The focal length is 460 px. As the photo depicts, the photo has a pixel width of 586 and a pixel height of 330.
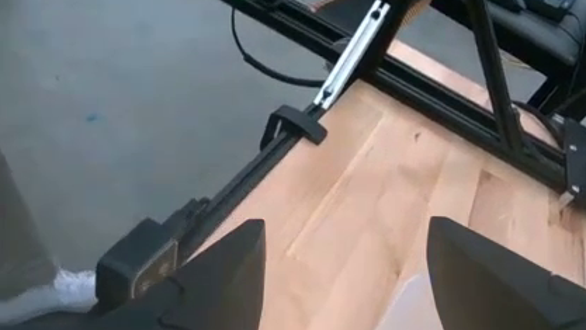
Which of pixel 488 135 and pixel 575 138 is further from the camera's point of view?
pixel 575 138

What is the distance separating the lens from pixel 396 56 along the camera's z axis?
710 mm

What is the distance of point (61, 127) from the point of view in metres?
1.546

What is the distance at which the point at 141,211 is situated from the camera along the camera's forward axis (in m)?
1.404

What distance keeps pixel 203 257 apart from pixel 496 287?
50mm

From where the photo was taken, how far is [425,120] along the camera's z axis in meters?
0.598

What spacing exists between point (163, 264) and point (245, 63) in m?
1.946

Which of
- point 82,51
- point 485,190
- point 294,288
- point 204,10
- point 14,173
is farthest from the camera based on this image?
point 204,10

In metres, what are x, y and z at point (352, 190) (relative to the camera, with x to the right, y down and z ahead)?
(0.059, 0.025, 0.456)

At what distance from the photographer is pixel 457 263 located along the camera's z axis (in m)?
0.088

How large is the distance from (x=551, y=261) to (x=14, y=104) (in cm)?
165.7

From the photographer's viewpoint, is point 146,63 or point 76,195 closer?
point 76,195

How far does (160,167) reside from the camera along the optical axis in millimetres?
1548

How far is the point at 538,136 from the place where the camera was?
66.6 cm

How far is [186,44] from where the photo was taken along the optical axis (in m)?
2.122

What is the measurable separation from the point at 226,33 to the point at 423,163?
196.1cm

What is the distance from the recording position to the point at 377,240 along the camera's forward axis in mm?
417

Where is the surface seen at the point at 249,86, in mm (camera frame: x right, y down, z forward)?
(-193, -352, 2037)

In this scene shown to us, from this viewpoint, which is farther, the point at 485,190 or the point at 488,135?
the point at 488,135

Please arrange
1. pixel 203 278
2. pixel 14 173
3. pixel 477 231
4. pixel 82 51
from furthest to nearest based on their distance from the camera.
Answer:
pixel 82 51 > pixel 14 173 > pixel 477 231 > pixel 203 278

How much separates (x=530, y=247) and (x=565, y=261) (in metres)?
0.043

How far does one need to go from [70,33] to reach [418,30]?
205.0 centimetres

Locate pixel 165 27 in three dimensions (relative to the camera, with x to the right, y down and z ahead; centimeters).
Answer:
(-60.8, -65.7, 217.5)
